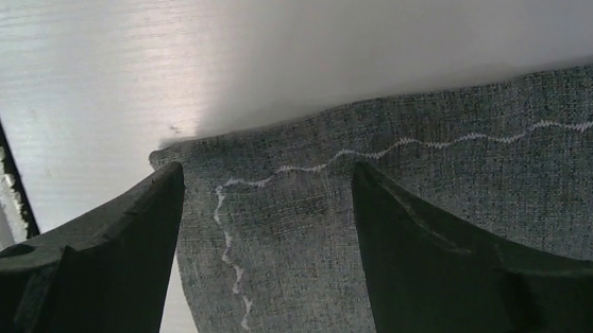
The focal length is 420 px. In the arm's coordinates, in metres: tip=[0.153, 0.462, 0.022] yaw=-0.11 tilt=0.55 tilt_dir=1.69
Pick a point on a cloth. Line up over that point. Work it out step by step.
Cloth: pixel (510, 155)
Going straight down, the gripper lands at: (269, 161)
Offset right in the image ≈ 0.086 m
Offset up in the image ≈ 0.006 m
Image right, in the arm's axes = (cos(yaw), sin(yaw)) = (cos(-0.11), sin(-0.11)) = (0.994, -0.110)
Image up, in the arm's axes = (-sin(yaw), cos(yaw)) = (0.110, 0.994)
Move = offset right × image right + offset up × image up = 0.086 × (0.994, -0.110) + 0.006 × (0.110, 0.994) = (0.086, -0.003) m
New position = tip + move = (0.153, 0.462) + (0.086, -0.003) = (0.239, 0.459) m
Length of the move = √(0.086² + (-0.003)²) = 0.086 m
Lined up already (within 0.02 m)? 0.086 ≥ 0.02, so no
